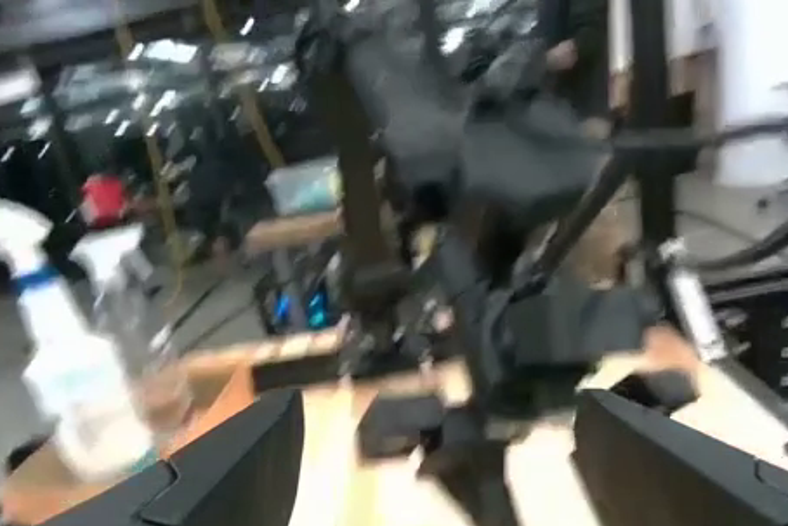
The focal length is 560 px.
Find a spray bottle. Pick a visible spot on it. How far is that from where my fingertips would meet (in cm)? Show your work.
Where the fingertips would meet: pixel (448, 416), depth ≈ 11.0 cm
Spray bottle: pixel (108, 254), depth ≈ 63.4 cm
Forward = object depth - fingertip depth = 63.4 - 11.0 = 52.4 cm
Right of the fingertips ≈ -33.6 cm
Down from the fingertips ≈ -9.1 cm
Total distance = √(forward² + right² + down²) = √(52.4² + (-33.6)² + (-9.1)²) = 62.9 cm
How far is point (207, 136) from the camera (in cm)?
471.3
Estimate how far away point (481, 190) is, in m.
0.262
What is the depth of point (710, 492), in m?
0.068
